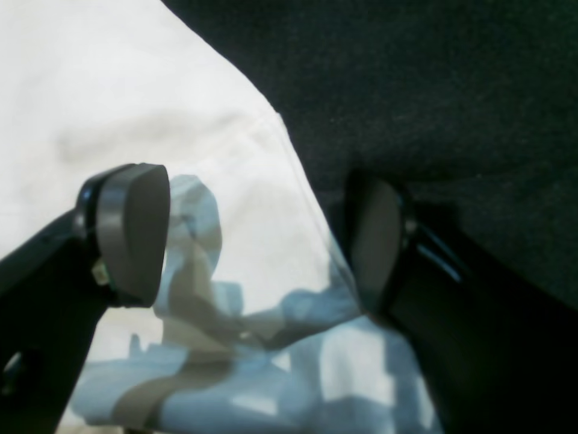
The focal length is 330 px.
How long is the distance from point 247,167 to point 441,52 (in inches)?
2.98

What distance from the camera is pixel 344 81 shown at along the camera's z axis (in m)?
0.119

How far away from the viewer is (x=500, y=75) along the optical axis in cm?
11.4

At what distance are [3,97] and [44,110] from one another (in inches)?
0.97

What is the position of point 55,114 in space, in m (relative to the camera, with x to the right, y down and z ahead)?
(-0.102, -0.045, 0.133)

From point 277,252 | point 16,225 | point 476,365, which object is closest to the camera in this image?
point 476,365

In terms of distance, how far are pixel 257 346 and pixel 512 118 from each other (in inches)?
4.40

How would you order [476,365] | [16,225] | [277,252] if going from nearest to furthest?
[476,365]
[277,252]
[16,225]

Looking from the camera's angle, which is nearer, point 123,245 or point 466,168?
point 123,245

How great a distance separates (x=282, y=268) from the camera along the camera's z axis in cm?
10.7

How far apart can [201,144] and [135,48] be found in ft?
0.159

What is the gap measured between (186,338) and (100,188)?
6.4 centimetres

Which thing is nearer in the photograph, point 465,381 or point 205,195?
point 465,381

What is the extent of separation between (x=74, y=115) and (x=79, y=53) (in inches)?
1.01

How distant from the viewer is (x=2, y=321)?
2.00 inches

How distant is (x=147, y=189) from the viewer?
0.082m

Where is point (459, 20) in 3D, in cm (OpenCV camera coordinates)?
(5.4, -6.3, 11.3)

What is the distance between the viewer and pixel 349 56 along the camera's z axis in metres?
0.118

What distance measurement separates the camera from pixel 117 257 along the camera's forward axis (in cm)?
7.2

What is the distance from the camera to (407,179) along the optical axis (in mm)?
121

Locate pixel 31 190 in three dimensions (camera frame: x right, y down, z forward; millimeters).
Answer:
(-119, -12, 139)

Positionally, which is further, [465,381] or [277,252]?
[277,252]

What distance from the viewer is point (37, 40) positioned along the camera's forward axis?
0.131m
